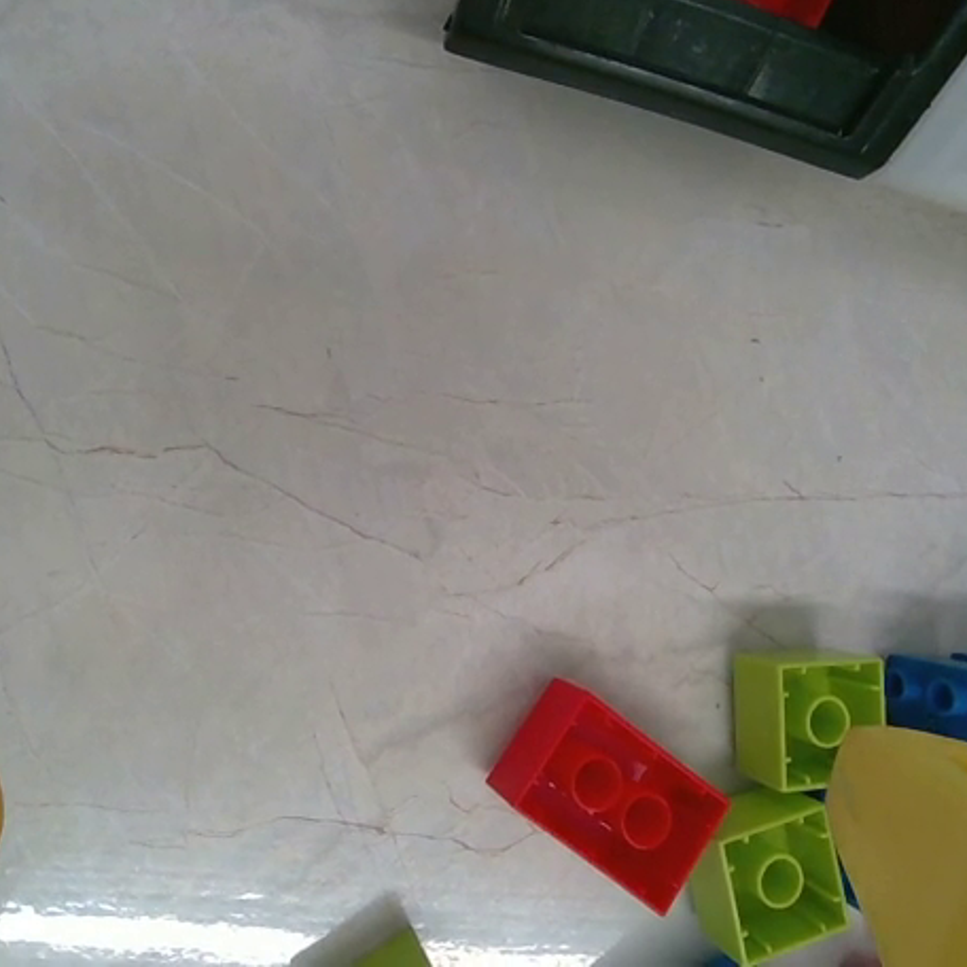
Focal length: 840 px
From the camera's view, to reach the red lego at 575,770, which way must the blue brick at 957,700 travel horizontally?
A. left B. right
A
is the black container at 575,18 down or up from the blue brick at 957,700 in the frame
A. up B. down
A
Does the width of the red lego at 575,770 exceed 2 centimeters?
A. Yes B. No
A
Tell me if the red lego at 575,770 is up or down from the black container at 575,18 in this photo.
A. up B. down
B
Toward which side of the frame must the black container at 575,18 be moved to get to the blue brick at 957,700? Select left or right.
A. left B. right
B
